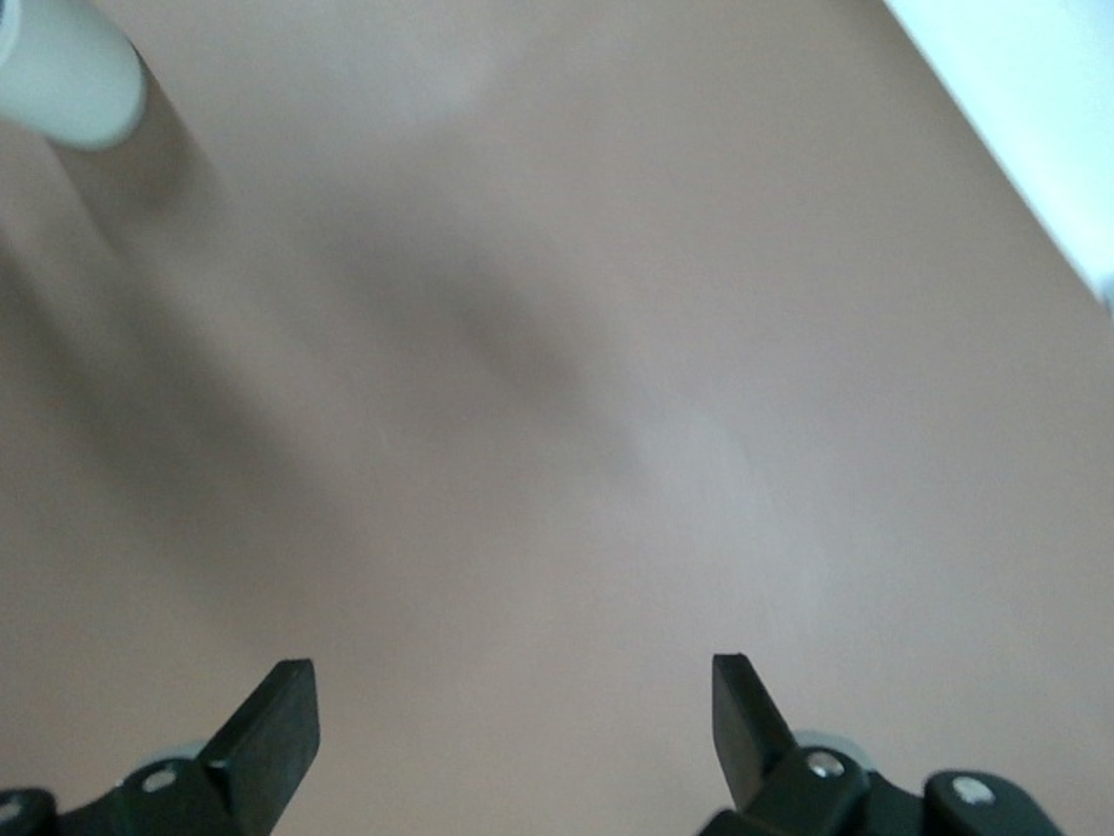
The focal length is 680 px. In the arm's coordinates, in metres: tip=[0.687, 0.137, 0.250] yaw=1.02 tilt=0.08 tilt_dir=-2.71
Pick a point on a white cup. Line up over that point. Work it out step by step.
White cup: at (72, 74)
Where the gripper would land: (569, 488)
Error right in the picture ≈ -0.262 m
Error up in the picture ≈ 0.235 m
Picture right, in the arm's axes = (cos(yaw), sin(yaw)) = (cos(1.02), sin(1.02)) = (0.523, 0.852)
Picture up, in the arm's axes = (-sin(yaw), cos(yaw)) = (-0.852, 0.523)
Move = error right × picture right + error up × picture up = -0.262 × (0.523, 0.852) + 0.235 × (-0.852, 0.523) = (-0.337, -0.100) m
Target = tip + move = (0.687, 0.137) + (-0.337, -0.100) = (0.350, 0.037) m
Distance to move = √((-0.337)² + (-0.100)²) = 0.352 m
Lined up before the move (within 0.02 m)? 0.352 ≥ 0.02, so no
